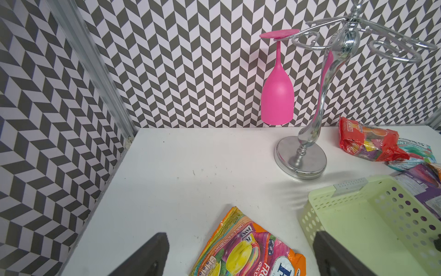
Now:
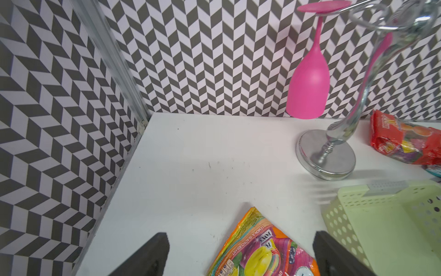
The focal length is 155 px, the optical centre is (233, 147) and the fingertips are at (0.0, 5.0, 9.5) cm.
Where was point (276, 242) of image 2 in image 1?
[256, 236]
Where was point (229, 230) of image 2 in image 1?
[212, 230]
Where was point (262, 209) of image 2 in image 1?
[243, 208]
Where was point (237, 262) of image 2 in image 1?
[219, 257]
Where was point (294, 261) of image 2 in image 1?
[273, 252]
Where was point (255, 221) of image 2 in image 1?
[237, 219]
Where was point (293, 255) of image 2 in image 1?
[272, 247]
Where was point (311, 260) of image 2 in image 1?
[288, 250]
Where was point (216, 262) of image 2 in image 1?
[199, 260]
